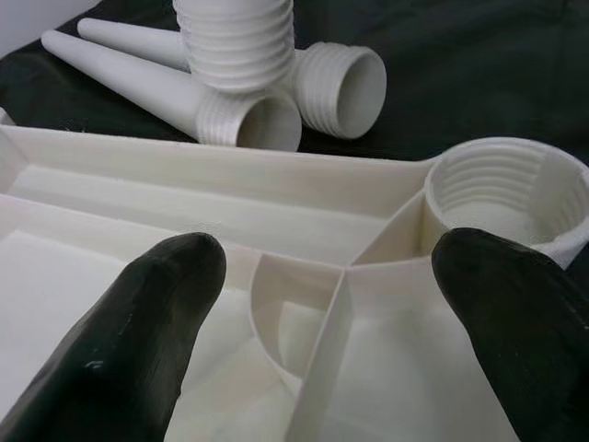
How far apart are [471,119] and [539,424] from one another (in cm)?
19.8

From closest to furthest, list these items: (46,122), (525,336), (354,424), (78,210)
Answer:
1. (525,336)
2. (354,424)
3. (78,210)
4. (46,122)

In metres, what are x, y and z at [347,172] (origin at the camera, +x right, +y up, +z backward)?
(0.022, 0.021, -0.163)

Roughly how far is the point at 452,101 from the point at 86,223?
227mm

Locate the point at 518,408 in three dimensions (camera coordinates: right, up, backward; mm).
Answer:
(39, -33, -66)

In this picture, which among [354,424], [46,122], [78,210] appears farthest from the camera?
[46,122]

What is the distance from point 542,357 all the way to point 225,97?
7.12 inches

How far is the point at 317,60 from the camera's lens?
210 millimetres

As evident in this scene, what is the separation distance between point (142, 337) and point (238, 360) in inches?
3.21

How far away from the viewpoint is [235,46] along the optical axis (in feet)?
0.568

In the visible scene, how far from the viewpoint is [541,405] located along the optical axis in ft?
0.201

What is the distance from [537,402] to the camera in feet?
0.203

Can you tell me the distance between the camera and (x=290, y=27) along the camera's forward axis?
184 mm

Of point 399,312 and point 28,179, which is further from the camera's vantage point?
point 28,179

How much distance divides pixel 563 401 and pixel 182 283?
6.7 centimetres

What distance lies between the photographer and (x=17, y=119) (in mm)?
316

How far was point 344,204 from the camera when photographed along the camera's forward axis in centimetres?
17.1

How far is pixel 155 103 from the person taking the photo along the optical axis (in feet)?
0.816

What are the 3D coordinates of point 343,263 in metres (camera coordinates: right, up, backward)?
(0.019, -0.017, -0.151)

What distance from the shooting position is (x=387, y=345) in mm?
129

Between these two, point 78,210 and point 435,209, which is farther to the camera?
point 78,210

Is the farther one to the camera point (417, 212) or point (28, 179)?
point (28, 179)

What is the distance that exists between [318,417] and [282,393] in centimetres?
1.5
